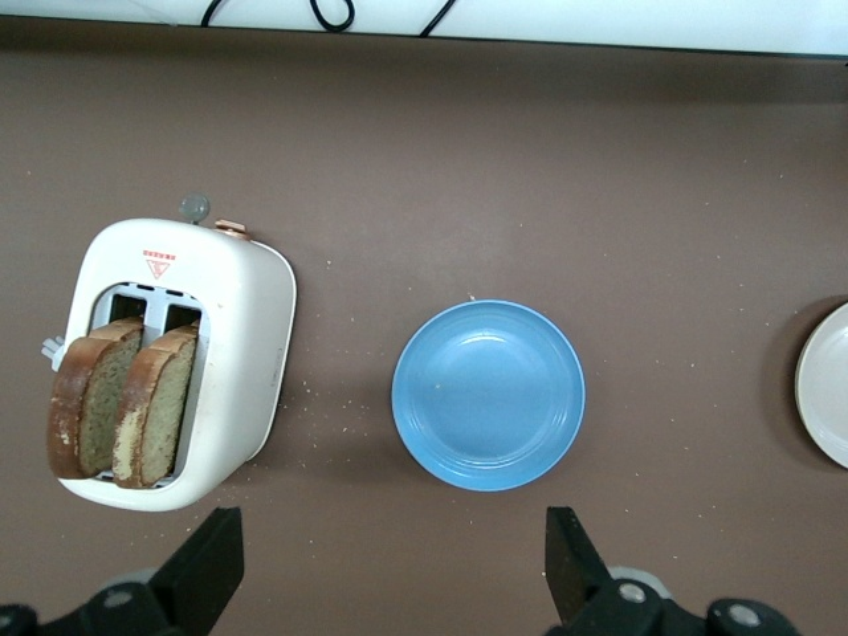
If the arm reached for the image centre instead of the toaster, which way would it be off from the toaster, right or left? right
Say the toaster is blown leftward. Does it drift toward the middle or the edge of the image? the edge
